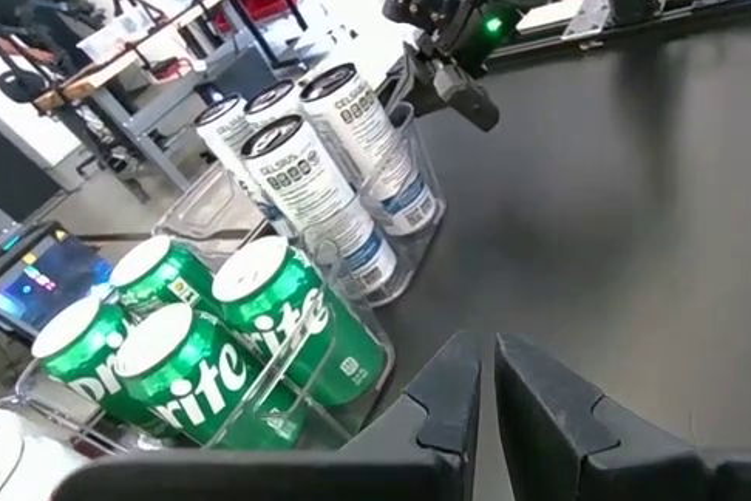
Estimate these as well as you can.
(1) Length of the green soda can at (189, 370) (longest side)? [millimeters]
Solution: ~131mm.
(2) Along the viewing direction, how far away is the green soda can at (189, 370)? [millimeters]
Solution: ~300mm.
